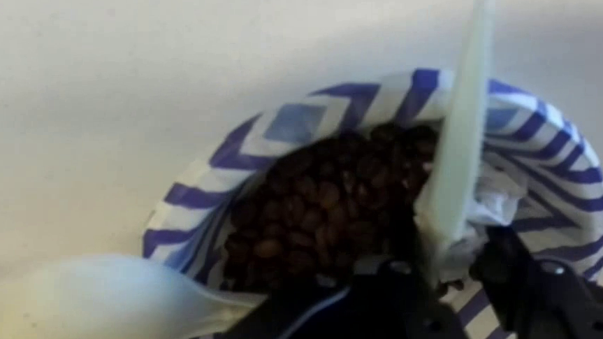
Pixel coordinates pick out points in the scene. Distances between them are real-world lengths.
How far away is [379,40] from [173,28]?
55mm

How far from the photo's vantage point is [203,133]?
15.5 cm

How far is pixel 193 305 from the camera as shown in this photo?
0.135m

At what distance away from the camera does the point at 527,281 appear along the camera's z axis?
0.389ft

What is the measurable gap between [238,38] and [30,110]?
58 millimetres

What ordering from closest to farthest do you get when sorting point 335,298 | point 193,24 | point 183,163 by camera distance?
point 335,298
point 193,24
point 183,163

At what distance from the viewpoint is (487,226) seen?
0.482ft

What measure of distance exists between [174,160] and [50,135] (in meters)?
0.033

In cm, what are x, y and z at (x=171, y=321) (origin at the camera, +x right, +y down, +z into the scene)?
(-3.3, 3.9, 13.4)

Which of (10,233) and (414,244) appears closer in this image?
(414,244)

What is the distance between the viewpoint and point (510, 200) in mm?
144

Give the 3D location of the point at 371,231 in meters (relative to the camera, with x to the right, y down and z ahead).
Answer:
(0.021, 0.019, 0.153)

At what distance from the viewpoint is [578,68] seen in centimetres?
15.8

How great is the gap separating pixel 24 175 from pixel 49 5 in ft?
0.165

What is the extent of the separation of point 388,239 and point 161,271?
66 millimetres

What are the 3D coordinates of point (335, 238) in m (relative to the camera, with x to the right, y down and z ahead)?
(0.010, 0.021, 0.153)

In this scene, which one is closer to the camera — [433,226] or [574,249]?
[433,226]

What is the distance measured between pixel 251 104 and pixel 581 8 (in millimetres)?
102

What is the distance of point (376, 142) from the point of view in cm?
14.8

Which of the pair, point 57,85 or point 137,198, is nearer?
point 57,85

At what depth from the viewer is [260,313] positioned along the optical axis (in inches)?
4.25

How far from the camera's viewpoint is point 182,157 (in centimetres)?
15.8

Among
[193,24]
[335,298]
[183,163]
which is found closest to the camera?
[335,298]
